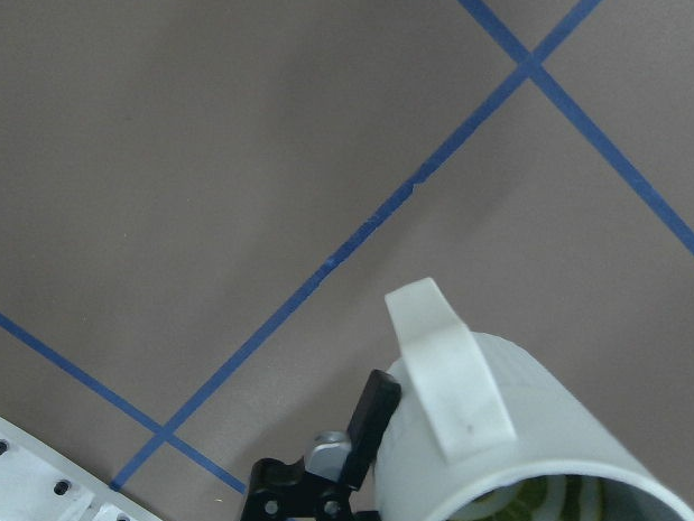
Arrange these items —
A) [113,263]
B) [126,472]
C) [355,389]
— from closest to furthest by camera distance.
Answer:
1. [113,263]
2. [355,389]
3. [126,472]

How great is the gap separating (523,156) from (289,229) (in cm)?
16.6

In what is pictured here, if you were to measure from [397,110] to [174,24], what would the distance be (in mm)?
149

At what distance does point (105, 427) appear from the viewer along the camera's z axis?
0.432 metres

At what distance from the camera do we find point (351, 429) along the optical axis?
0.189 m

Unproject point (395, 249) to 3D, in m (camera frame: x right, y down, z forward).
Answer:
(0.034, -0.008, 0.371)

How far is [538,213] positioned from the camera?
359 millimetres

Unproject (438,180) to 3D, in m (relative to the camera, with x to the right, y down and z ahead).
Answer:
(0.062, -0.054, 0.354)

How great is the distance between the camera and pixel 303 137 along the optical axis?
1.138 feet

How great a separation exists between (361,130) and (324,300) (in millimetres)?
126

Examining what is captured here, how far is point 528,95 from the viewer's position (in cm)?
33.3

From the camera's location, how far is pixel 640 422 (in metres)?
0.413

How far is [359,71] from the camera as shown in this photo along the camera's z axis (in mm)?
332

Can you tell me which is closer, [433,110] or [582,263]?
[433,110]

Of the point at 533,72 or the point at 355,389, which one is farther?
the point at 355,389

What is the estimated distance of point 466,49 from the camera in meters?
0.326

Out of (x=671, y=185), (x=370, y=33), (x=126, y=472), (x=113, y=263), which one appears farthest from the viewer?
(x=126, y=472)

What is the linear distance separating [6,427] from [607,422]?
19.23 inches

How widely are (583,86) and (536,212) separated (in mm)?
84

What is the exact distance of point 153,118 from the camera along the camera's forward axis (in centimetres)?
34.6

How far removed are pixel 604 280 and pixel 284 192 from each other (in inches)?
9.34

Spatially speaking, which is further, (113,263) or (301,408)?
(301,408)

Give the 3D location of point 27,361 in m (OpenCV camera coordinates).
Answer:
(-0.252, 0.080, 0.411)
